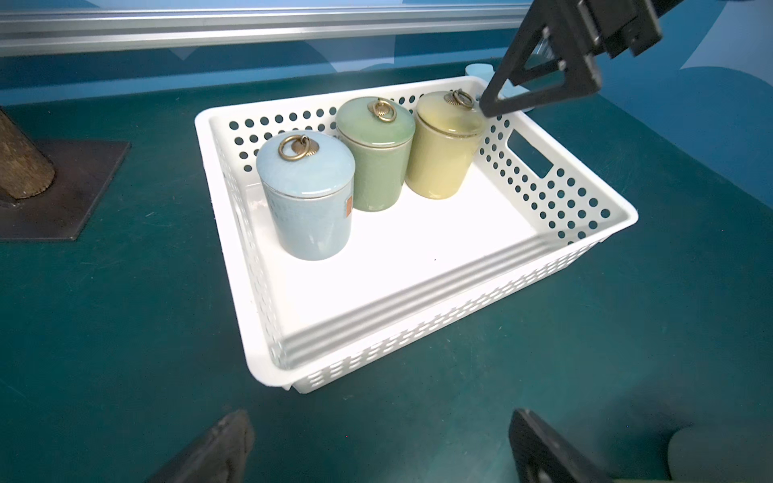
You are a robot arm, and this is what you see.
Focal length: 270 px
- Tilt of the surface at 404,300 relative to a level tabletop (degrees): 2
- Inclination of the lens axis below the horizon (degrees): 52
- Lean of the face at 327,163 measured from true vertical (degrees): 76
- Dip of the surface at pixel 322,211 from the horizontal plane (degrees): 89
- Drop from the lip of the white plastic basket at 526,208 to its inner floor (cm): 8
